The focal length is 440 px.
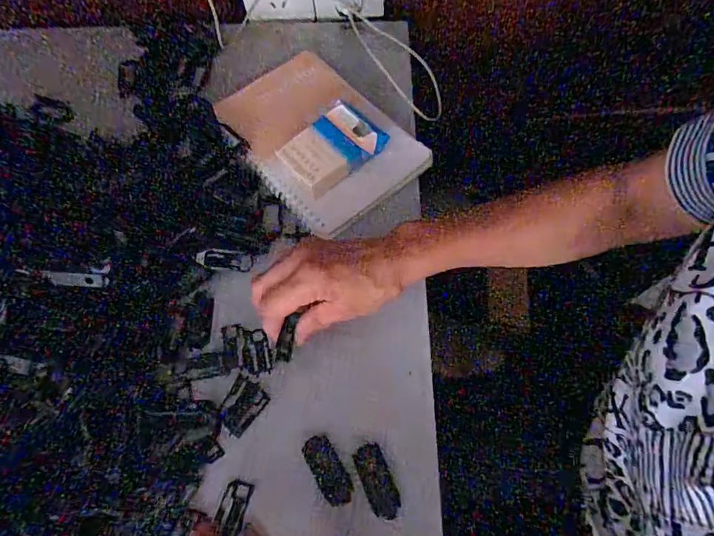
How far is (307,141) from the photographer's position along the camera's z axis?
0.42m

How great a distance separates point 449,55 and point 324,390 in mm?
466

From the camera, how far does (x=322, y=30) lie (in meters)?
0.55

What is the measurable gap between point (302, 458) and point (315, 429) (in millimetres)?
23

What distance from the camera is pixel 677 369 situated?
0.23 m

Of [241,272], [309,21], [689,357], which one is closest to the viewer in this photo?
[689,357]

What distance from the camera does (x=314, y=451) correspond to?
0.34 meters

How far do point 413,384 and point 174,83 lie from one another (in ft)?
1.40

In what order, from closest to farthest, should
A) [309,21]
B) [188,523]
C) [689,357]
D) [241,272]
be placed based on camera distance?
1. [689,357]
2. [188,523]
3. [241,272]
4. [309,21]

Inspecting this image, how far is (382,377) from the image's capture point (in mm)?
370

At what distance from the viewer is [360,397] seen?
1.190ft

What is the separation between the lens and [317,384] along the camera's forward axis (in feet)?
1.20

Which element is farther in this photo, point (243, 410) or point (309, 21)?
point (309, 21)

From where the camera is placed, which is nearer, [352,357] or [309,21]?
[352,357]

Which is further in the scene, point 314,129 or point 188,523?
point 314,129

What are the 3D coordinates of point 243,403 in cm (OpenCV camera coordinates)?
(-9.0, 10.9, 35.5)

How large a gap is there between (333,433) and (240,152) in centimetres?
28.3

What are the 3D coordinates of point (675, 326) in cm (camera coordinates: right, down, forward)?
(17.1, 3.1, 23.9)

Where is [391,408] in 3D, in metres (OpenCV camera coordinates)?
(0.028, 0.114, 0.360)

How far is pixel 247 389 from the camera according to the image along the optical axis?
1.182 feet

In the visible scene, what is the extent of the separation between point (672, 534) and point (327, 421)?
22.4 cm

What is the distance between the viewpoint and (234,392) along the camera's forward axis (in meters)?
0.36

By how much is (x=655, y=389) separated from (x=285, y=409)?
0.25m
